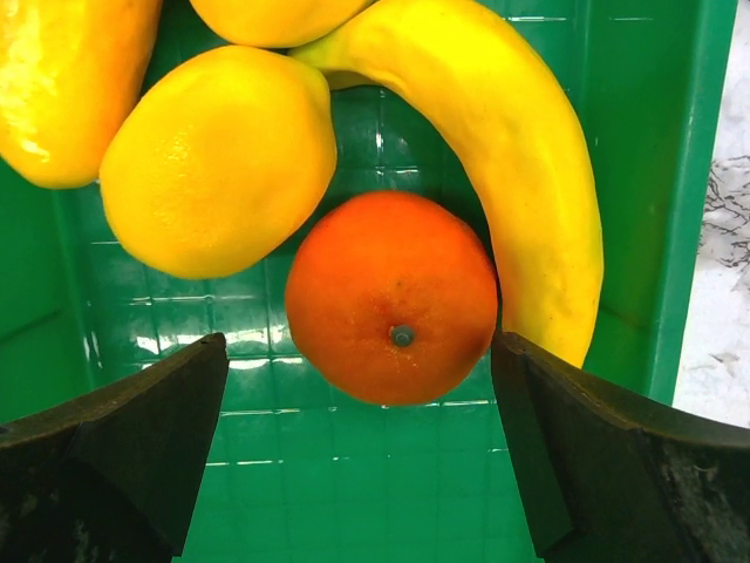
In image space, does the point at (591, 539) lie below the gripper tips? Yes.
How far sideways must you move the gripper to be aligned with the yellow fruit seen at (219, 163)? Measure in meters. Left: 0.039 m.
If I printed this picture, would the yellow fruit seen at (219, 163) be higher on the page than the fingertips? Yes.
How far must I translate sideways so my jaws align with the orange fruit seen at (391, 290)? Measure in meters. Right: 0.010 m.
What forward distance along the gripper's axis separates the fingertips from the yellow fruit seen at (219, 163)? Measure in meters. ~0.028 m.
